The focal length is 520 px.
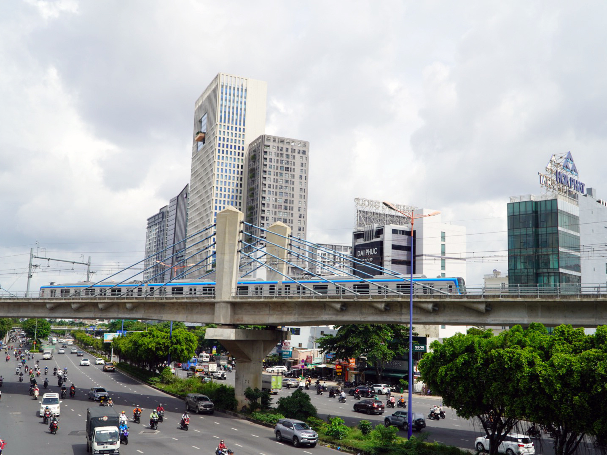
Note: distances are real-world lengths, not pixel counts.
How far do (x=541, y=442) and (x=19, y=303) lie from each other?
51.4 metres

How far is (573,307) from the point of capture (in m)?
33.3

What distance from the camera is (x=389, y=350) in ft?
226

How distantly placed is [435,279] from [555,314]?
14037mm

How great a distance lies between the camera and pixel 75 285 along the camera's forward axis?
64.2 m

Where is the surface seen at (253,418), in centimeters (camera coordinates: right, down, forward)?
(-406, 1541, 4197)

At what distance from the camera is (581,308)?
33.1 metres

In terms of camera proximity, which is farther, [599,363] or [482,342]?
[482,342]

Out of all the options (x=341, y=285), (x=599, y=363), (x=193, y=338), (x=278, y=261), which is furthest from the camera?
(x=193, y=338)

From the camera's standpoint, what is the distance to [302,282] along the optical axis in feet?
161

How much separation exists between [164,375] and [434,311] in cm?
4188

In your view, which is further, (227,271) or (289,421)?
(227,271)

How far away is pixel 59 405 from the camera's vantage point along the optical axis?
135 ft

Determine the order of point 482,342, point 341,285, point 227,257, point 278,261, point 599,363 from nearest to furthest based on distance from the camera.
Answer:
point 599,363, point 482,342, point 341,285, point 227,257, point 278,261

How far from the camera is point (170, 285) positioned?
5462 centimetres

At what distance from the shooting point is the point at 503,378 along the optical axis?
25.8 metres

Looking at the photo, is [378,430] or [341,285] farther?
[341,285]

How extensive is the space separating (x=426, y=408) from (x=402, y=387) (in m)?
14.7

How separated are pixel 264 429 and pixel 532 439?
61.6ft

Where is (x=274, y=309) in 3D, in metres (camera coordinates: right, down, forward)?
(-2.45, 6.92, 43.58)

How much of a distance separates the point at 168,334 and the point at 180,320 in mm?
26930

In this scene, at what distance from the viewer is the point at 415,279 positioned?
156 ft

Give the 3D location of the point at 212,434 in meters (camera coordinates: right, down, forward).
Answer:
(-6.21, 14.20, 35.53)
